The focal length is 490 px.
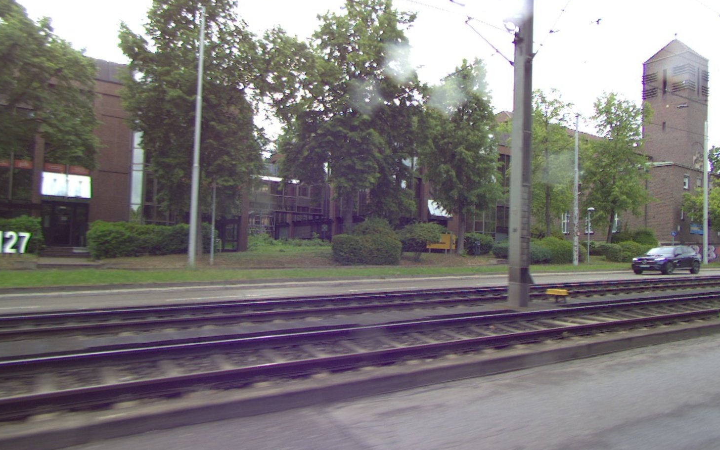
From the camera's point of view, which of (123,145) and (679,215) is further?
(679,215)

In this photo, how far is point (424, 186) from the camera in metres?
40.3

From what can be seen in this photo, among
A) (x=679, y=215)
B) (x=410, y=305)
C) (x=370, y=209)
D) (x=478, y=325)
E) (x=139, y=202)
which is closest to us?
(x=478, y=325)

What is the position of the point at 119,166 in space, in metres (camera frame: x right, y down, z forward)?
(-14.53, -3.37, 28.64)

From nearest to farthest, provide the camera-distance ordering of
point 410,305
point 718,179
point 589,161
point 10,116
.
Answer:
point 410,305 → point 10,116 → point 589,161 → point 718,179

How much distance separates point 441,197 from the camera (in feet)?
105

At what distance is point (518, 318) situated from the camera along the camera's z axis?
9272mm

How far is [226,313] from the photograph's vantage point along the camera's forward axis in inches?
333

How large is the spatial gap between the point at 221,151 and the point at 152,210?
8911 millimetres

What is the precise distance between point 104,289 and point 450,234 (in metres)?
25.0

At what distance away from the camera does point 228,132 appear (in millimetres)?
22718

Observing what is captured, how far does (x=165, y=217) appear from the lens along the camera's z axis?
28652 mm

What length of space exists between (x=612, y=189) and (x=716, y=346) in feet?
130

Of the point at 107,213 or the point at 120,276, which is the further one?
the point at 107,213

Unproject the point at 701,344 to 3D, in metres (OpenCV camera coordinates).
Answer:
(4.87, 1.65, 7.24)

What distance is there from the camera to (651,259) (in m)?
29.0

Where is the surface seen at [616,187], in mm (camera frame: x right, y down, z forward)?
(21687, -3085, 42803)

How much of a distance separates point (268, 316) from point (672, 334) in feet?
21.9

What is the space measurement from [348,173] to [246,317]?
17730mm

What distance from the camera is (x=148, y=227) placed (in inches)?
1076

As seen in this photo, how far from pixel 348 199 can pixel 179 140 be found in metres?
10.0

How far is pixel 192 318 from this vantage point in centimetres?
808

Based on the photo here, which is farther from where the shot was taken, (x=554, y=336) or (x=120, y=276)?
(x=120, y=276)
